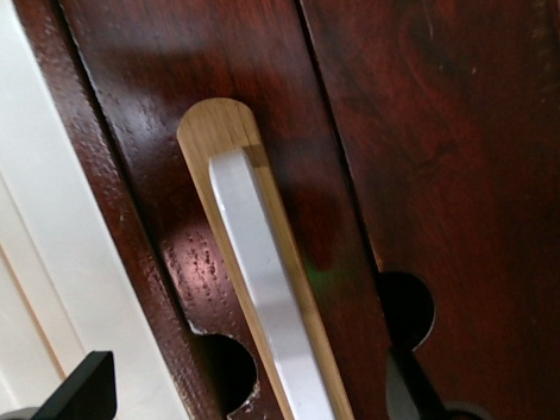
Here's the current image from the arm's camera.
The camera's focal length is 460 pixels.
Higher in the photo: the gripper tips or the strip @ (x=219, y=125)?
the strip @ (x=219, y=125)
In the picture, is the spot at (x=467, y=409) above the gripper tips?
no
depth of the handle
15.7 cm
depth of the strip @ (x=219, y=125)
17.2 cm
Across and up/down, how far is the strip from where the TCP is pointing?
1.1 cm left; 7.2 cm up
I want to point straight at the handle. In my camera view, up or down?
up
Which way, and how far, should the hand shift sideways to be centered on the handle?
0.9 cm right
